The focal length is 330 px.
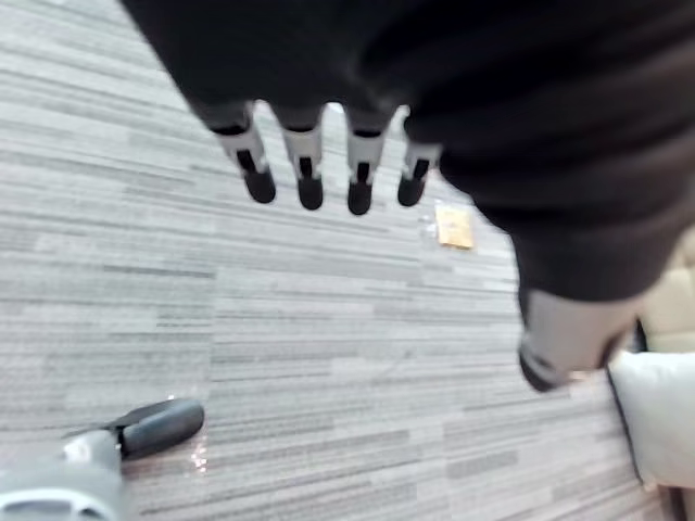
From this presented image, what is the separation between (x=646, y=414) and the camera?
94.2 cm

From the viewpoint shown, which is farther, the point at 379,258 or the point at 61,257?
the point at 379,258

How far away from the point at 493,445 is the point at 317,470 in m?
0.416

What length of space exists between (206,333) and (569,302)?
553 mm

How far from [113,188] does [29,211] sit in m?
0.118

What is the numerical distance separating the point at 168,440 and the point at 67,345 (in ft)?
0.671

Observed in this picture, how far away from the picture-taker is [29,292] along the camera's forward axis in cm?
48.4

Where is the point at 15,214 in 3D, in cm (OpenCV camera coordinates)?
(-52.2, -8.6, 50.0)

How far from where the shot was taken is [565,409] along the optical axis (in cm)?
87.0

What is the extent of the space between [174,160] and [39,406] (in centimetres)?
44.2

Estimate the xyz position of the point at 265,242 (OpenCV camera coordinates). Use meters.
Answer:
(-0.179, -0.055, 0.650)

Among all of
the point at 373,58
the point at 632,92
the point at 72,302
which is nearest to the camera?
the point at 373,58

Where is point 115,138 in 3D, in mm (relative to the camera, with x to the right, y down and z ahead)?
(-430, -236, 589)

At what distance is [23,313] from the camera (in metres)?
0.474

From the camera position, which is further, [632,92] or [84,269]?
[84,269]

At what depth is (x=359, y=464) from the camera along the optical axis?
2.007ft

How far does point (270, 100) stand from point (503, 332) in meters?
0.901

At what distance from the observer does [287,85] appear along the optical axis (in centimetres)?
6.8

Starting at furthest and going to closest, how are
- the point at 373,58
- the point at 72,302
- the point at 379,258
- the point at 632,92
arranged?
the point at 379,258 > the point at 72,302 > the point at 632,92 > the point at 373,58

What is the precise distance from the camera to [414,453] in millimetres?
661

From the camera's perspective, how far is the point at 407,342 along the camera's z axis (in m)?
0.725

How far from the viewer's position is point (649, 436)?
3.081 feet

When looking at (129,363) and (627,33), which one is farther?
(129,363)
